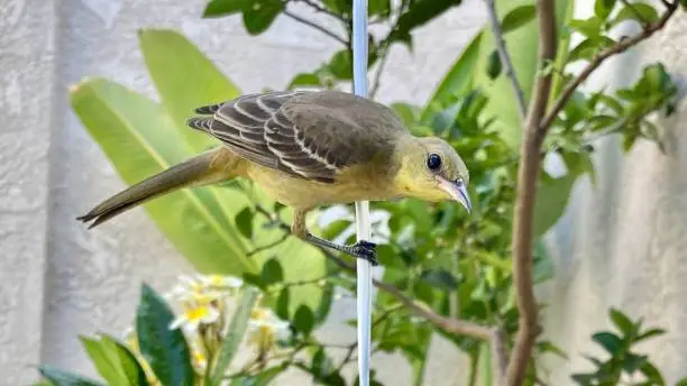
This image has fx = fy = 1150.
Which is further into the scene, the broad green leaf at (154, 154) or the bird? The broad green leaf
